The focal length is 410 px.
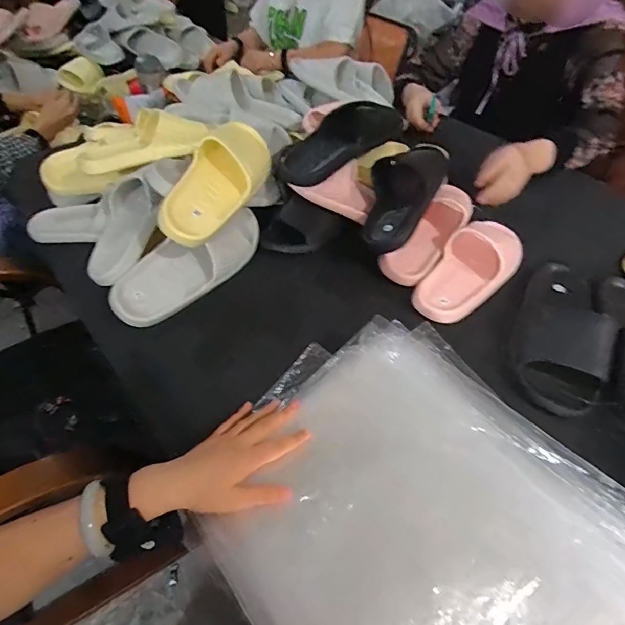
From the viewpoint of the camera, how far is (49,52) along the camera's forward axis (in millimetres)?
1445

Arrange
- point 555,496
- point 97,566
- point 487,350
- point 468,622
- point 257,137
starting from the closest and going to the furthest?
point 468,622
point 555,496
point 487,350
point 257,137
point 97,566

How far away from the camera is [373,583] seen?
1.224 feet

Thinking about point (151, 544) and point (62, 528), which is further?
point (151, 544)

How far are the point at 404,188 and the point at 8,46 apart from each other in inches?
64.71

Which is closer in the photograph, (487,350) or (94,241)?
(487,350)

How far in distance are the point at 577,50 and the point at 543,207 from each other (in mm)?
366

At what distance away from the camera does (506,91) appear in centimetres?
107.3

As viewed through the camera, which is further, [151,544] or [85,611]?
[85,611]

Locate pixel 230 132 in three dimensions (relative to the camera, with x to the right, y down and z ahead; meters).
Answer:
(-0.127, -0.276, 0.633)

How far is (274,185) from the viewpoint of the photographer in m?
0.748

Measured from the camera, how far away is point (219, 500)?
407 millimetres

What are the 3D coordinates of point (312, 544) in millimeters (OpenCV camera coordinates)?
(0, 229, 397)

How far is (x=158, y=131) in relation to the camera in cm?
65.4

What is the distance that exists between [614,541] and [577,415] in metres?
0.159

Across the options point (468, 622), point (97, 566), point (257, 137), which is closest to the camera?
point (468, 622)

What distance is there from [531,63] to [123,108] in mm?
1014

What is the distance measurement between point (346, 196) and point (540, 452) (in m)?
0.473

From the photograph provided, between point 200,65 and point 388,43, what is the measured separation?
32.74 inches

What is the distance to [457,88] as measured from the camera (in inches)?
46.43

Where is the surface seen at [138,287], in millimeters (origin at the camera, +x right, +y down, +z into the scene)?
(-258, -36, 598)

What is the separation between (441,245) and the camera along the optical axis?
27.79 inches

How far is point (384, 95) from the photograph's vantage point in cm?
108.1
